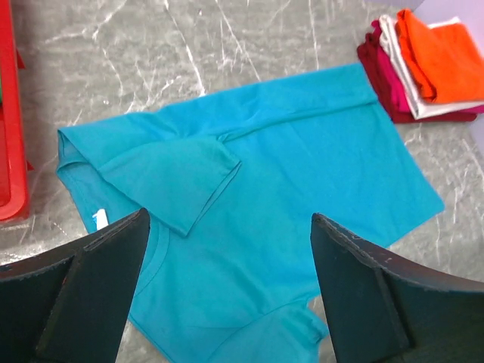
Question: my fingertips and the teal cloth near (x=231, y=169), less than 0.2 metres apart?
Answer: no

